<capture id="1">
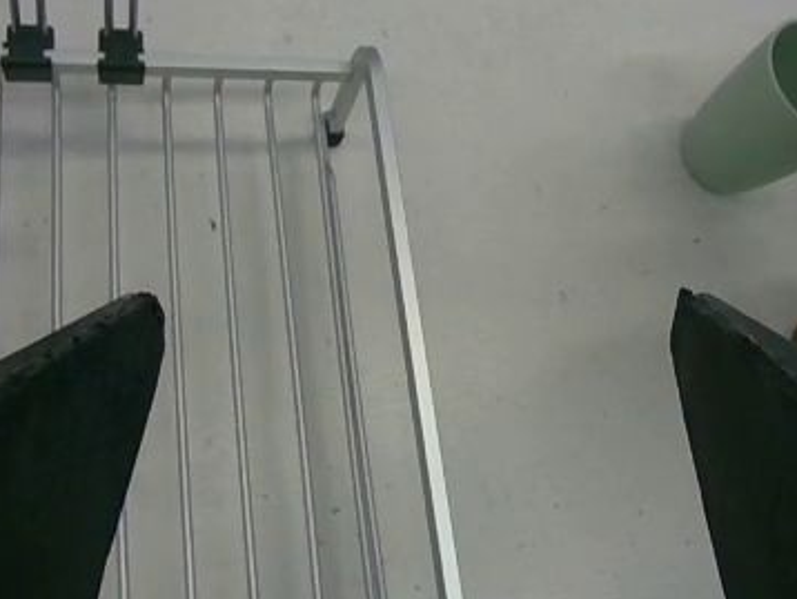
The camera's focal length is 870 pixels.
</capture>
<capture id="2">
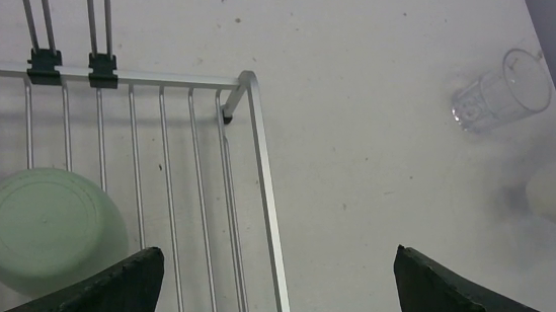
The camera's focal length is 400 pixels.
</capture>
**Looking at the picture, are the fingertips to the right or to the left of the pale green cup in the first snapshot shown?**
Left

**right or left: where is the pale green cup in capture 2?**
Left

